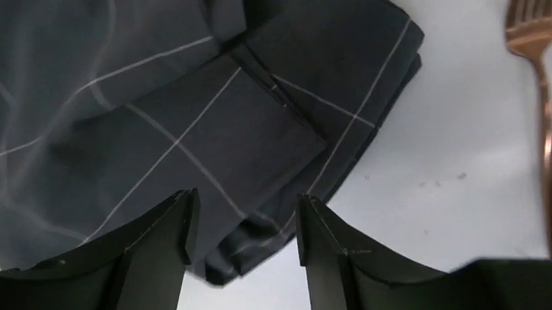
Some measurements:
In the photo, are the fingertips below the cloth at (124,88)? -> yes
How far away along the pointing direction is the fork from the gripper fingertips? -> 11.5 centimeters
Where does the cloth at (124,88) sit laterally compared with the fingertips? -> left: 6.2 centimeters
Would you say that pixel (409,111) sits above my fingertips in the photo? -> yes
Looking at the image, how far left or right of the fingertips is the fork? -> right: 16.3 centimeters
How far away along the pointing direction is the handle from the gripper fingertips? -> 10.0 centimeters
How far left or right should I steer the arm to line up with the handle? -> right: 17.8 centimeters
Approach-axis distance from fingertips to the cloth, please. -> 6.0 centimeters
